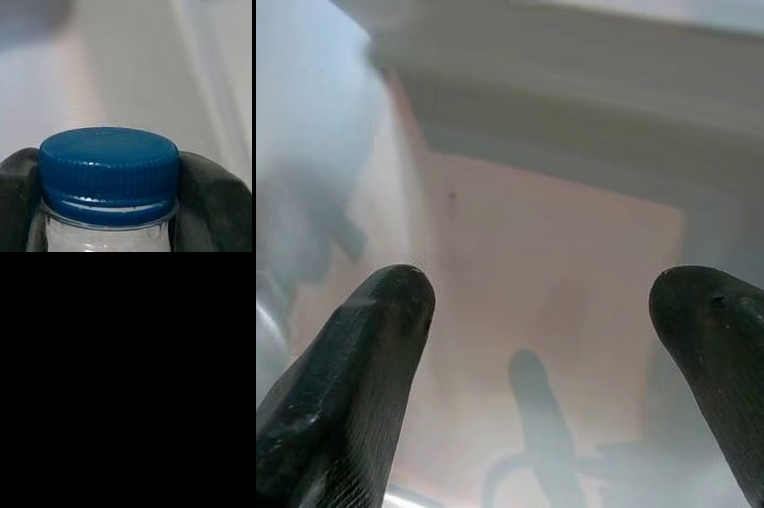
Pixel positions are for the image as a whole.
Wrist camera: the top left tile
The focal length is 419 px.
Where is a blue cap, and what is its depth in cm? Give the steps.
Position in the image: (110, 168)
Edge pixels: (40, 177), (178, 177)
Apparent size = 178 - 40 = 138 px
Physical size ≈ 2.7 cm
Depth = focal length × physical size / apparent size = 419 × 2.7 / 138 = 8.2 cm
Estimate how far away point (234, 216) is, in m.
0.068
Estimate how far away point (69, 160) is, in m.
0.080
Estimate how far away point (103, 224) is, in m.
0.078
